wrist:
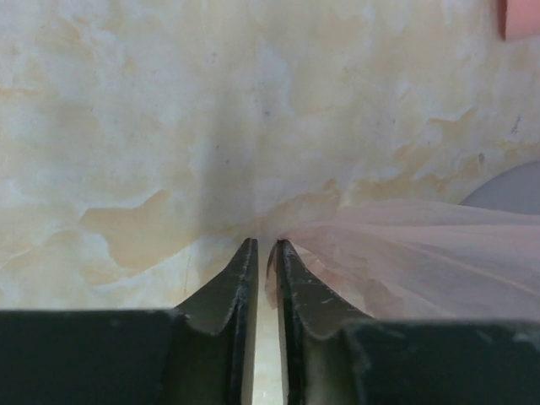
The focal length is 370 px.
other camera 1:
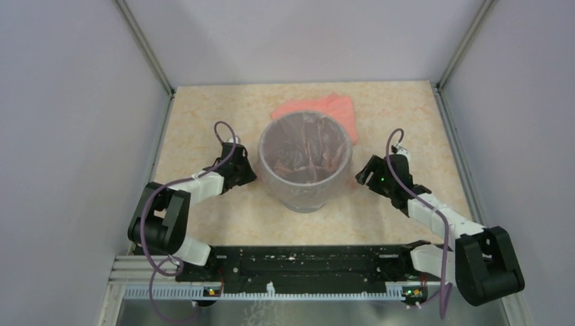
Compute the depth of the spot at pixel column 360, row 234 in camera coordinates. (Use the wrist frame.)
Around 169mm
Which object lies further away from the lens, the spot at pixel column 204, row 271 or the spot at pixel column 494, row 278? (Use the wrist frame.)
The spot at pixel column 494, row 278
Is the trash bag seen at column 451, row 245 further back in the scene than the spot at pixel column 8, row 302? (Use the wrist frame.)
Yep
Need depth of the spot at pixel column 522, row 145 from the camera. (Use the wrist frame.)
Around 193mm
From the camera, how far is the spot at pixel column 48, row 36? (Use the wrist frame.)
Around 110mm
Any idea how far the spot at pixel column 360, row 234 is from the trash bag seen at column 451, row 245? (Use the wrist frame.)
Around 50mm
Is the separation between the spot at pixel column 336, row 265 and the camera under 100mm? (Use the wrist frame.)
Nope
